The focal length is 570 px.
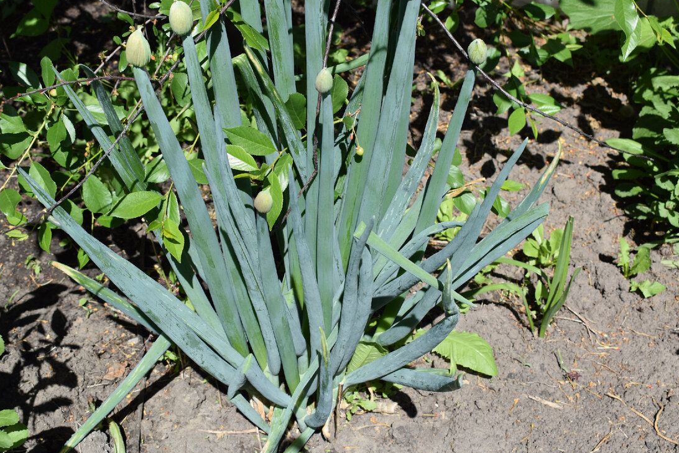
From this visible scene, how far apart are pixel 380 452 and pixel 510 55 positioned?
205cm

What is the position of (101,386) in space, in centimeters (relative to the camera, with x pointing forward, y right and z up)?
(171, -72, -48)

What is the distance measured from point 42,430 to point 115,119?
945 millimetres

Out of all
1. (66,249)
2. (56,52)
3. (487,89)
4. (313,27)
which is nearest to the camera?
(313,27)

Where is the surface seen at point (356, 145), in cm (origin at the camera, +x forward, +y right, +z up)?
(137, 4, 20)

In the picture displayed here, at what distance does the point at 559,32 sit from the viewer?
9.81 feet

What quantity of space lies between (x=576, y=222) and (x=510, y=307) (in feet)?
1.76

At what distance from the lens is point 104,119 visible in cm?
150

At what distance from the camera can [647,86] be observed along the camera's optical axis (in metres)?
2.48

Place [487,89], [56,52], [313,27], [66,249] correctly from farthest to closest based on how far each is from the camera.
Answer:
[487,89]
[66,249]
[56,52]
[313,27]

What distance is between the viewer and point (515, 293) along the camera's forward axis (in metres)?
2.10

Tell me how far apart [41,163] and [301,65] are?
1.10 meters

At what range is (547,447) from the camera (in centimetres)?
168

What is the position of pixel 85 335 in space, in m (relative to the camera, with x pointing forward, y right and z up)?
(1.83, -0.82, -0.35)

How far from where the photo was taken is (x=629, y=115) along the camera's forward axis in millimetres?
2645

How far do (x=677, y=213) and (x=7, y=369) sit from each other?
2399 mm

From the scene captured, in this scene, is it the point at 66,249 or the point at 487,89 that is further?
the point at 487,89

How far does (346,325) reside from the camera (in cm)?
131

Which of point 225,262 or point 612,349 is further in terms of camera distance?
point 612,349

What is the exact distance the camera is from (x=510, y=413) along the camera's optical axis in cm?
176

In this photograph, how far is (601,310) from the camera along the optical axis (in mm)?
2073

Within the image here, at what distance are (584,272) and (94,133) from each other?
1775 millimetres

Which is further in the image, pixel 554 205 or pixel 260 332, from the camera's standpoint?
pixel 554 205
